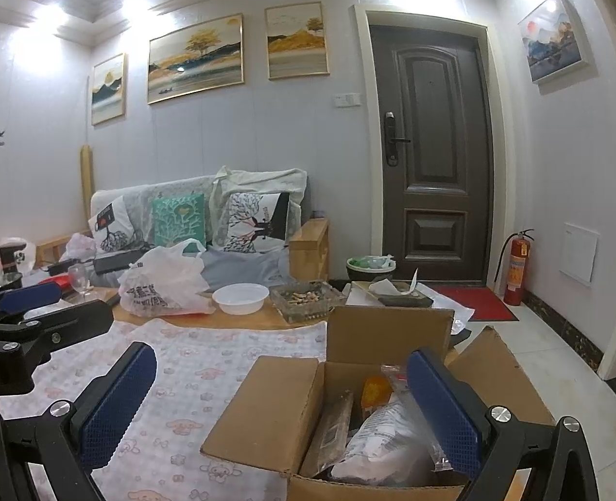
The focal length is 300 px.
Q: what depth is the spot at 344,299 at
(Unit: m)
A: 0.67 meters.
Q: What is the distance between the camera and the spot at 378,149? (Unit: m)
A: 1.78 meters.
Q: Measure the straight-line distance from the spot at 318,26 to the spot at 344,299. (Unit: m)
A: 1.85 meters.
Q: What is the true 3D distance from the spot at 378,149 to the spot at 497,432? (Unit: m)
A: 1.89 meters.
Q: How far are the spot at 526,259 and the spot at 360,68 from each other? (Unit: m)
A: 1.62 meters.
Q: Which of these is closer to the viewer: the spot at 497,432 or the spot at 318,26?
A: The spot at 497,432.
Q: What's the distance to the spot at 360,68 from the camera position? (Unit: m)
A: 1.67 meters.
